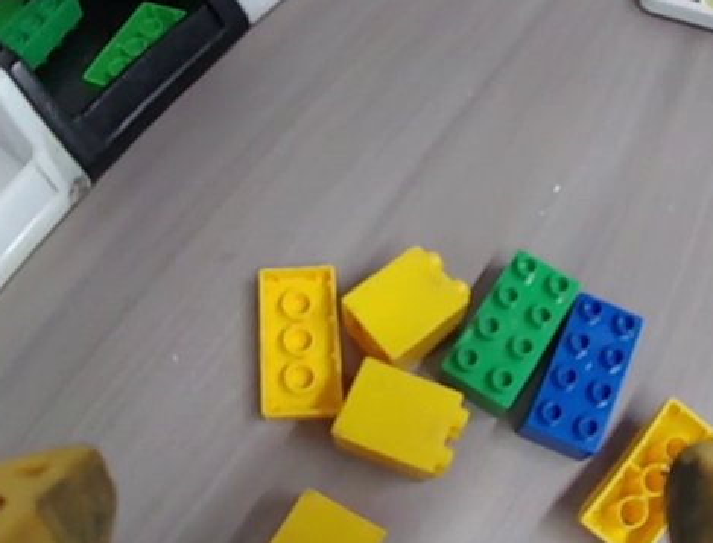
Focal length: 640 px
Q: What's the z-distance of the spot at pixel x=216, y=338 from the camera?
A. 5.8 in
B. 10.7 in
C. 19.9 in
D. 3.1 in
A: B. 10.7 in
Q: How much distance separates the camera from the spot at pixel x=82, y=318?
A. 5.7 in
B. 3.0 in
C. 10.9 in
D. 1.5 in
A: C. 10.9 in
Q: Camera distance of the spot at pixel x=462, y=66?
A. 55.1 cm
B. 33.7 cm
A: B. 33.7 cm
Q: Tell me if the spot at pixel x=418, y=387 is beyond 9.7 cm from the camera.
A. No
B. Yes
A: B. Yes
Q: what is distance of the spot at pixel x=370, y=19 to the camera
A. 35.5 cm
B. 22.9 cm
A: A. 35.5 cm
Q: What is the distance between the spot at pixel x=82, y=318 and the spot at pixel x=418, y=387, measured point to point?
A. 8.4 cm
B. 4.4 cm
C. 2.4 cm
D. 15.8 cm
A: D. 15.8 cm
